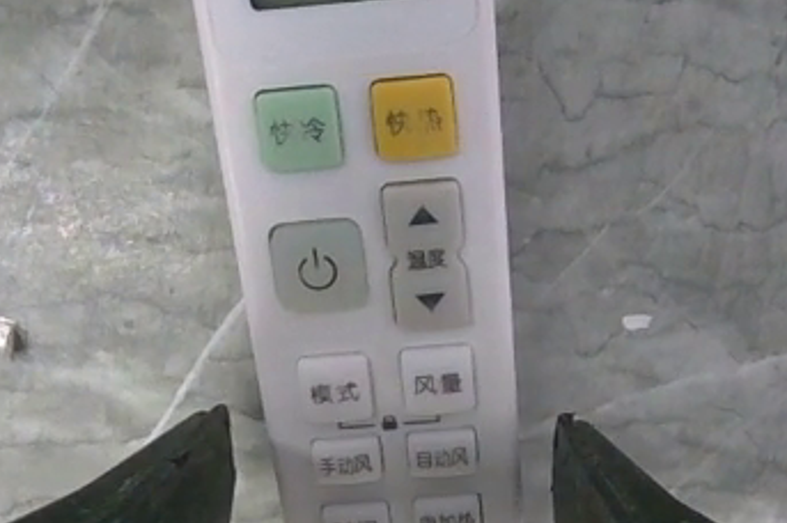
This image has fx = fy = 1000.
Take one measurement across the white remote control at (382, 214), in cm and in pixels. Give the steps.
Actual span: about 3.4 cm
Edge pixels: (233, 223), (503, 208)
Apparent span = sqrt((503 - 233)^2 + (223 - 208)^2) = 270 px
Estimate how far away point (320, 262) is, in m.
0.128
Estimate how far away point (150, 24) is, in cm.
13.6
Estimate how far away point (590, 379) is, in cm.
15.8
